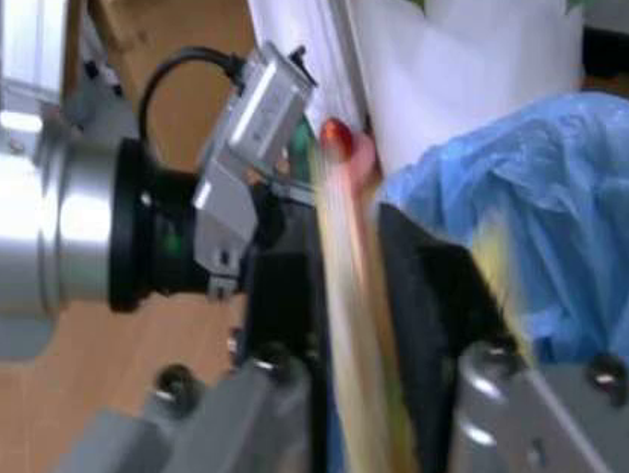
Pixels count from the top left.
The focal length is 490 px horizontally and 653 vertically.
[request] How far away from the viewer does the spot at pixel column 122, row 28 sit? Measure in cm. Tell me briefly.
[reply] Approximately 104.8 cm.
[request] The spot at pixel column 170, row 139 vs the spot at pixel column 8, row 279, which is nearer the lens? Tell me briefly.
[reply] Closer: the spot at pixel column 8, row 279
[request] Find out if the spot at pixel column 341, row 75 is farther than 150 cm from the camera
[reply] No
[request] Distance from the spot at pixel column 122, row 28 to the spot at pixel column 181, row 116? Measure in cm. Tell me briefly.
[reply] roughly 20.0 cm
